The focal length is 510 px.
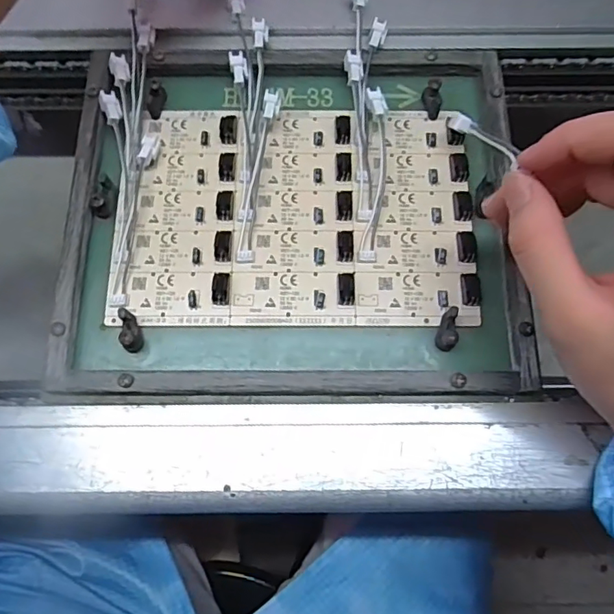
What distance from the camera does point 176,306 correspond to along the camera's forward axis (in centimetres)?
26.9

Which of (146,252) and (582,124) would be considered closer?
(582,124)

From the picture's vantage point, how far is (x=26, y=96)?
0.343 m

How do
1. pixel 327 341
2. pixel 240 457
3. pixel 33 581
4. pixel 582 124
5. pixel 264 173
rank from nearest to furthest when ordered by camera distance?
pixel 582 124 < pixel 240 457 < pixel 327 341 < pixel 264 173 < pixel 33 581

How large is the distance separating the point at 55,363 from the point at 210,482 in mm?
96

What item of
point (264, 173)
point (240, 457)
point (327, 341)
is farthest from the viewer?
point (264, 173)

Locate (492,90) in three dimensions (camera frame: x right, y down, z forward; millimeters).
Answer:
(107, -124, 295)

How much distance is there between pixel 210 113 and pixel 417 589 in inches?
15.22

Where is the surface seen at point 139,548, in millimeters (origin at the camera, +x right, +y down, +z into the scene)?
(-136, 195, 416)

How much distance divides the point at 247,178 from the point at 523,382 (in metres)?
0.179

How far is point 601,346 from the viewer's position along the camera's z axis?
0.181 metres

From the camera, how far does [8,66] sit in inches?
12.59

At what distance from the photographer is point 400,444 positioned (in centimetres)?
24.1

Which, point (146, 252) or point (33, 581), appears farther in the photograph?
point (33, 581)

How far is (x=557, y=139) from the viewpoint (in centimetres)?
18.3

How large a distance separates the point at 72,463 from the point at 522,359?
220mm

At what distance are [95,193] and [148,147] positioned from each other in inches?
1.53

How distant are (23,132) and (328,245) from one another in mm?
302

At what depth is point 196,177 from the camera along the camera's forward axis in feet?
0.950

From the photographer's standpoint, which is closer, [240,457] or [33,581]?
[240,457]

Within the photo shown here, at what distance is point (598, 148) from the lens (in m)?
0.171

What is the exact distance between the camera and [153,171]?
0.954 feet

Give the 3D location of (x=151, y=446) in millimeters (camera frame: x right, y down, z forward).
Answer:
(-72, 65, 239)
